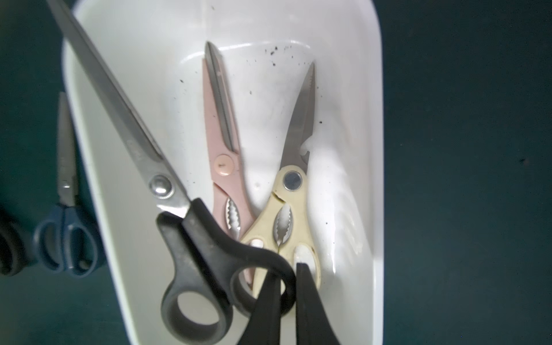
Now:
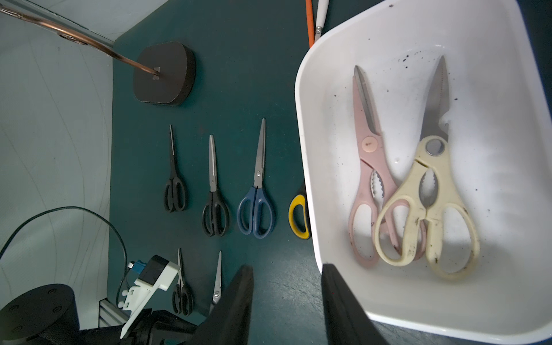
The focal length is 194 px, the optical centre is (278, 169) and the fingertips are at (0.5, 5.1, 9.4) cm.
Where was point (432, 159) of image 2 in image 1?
[288, 195]
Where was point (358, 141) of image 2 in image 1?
[210, 159]
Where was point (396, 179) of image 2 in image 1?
[254, 209]
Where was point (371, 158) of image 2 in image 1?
[226, 182]
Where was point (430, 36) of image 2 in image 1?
[297, 30]
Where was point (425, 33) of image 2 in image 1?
[292, 24]
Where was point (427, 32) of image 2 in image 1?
[295, 24]
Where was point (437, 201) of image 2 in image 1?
[289, 240]
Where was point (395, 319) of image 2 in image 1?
out of view
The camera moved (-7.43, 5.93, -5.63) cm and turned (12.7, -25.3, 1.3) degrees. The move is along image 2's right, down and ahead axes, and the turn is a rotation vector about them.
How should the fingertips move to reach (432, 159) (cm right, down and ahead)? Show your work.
Same point in image 1: (288, 195)
Lens distortion: small
Corrected for the turn = (288, 195) rotated by (-12.7, 25.3, -1.3) degrees = (388, 247)
Shift in y = 247 - 159 = 88 px
Pixels from centre = 247 - 169 = 78 px
Depth = (focal length * move down - pixels from centre * move ahead) / shift = (194 * 5.93 - 78 * (-5.63)) / 88 = (1150.42 - (-439.14)) / 88 = 1589.56 / 88 = 18.1 cm
Right of the camera = (x - centre x) * depth / focal length = (432 - 278) * 18.1 / 194 = 14.4 cm
Down from the camera = (y - centre y) * depth / focal length = (159 - 169) * 18.1 / 194 = -0.9 cm
Offset = (right, down, depth) - fingertips = (14.4, -0.9, 18.1) - (0.5, 5.1, 9.4) = (13.9, -6.0, 8.7) cm
Is that point where the fingertips would close? no
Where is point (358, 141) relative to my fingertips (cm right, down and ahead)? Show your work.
Same point in image 1: (210, 159)
Lens distortion: small
Corrected for the turn = (210, 159) rotated by (-12.7, 25.3, -1.3) degrees = (299, 203)
Shift in y = 203 - 141 = 62 px
Pixels from centre = 203 - 169 = 34 px
Depth = (focal length * move down - pixels from centre * move ahead) / shift = (194 * 5.93 - 34 * (-5.63)) / 62 = (1150.42 - (-191.42)) / 62 = 1341.84 / 62 = 21.6 cm
Right of the camera ≈ 8.9 cm
Down from the camera ≈ -2.9 cm
Offset = (right, down, depth) - fingertips = (8.9, -2.9, 21.6) - (0.5, 5.1, 9.4) = (8.4, -8.0, 12.2) cm
Is that point where the fingertips would close? no
